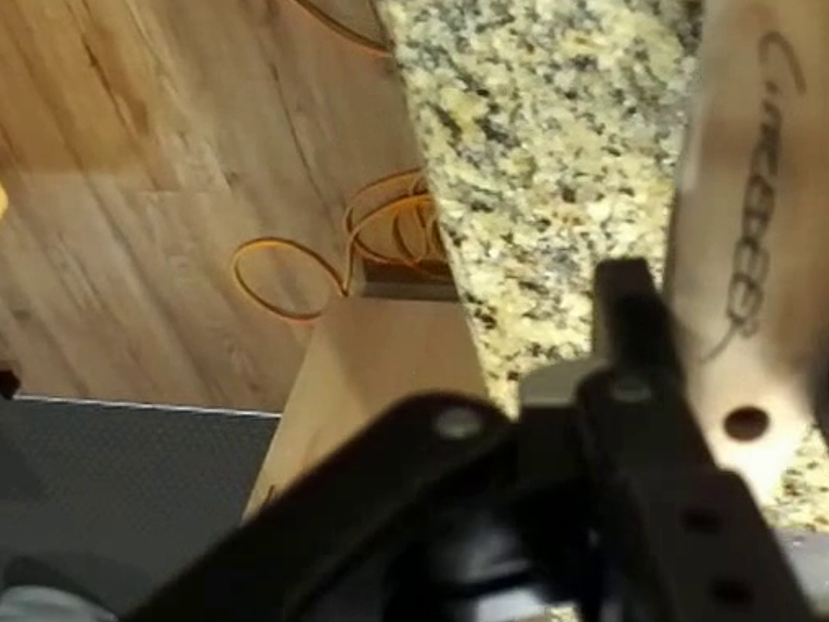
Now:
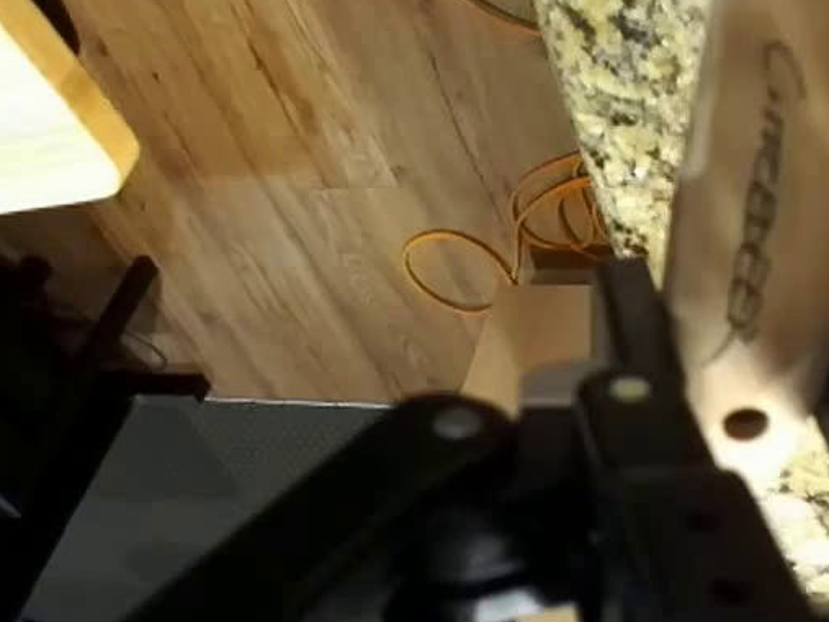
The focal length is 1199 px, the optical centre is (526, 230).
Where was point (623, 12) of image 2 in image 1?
[488, 116]
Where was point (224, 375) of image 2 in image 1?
[35, 373]
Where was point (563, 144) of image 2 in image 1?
[402, 161]
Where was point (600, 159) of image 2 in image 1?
[458, 238]
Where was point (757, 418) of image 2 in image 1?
moved
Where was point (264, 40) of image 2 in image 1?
[99, 38]
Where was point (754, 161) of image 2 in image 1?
moved
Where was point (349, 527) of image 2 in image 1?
on the gripper
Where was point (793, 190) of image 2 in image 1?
moved
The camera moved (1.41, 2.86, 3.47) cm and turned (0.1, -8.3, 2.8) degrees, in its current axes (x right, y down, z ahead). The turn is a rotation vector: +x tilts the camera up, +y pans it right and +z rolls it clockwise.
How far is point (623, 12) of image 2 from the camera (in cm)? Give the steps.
Same point in image 1: (488, 116)
Lens distortion: small
Corrected for the turn = (488, 116) rotated by (-0.1, 8.3, -2.8) degrees = (657, 115)
Shift in y = 115 - 12 = 103 px
Pixels from centre = 115 - 230 = -115 px
Depth = (focal length * move down - pixels from centre * move ahead) / shift = (1199 * 2.86 - (-115) * 3.47) / 103 = (3429.14 - (-399.05)) / 103 = 3828.19 / 103 = 37.2 cm
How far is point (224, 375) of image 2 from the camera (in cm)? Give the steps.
Same point in image 1: (35, 373)
Lens distortion: small
Corrected for the turn = (35, 373) rotated by (-0.1, 8.3, -2.8) degrees = (235, 387)
Shift in y = 387 - 375 = 12 px
Pixels from centre = 387 - 230 = 157 px
Depth = (focal length * move down - pixels from centre * move ahead) / shift = (1199 * 2.86 - 157 * 3.47) / 12 = (3429.14 - 544.79) / 12 = 2884.35 / 12 = 240.4 cm
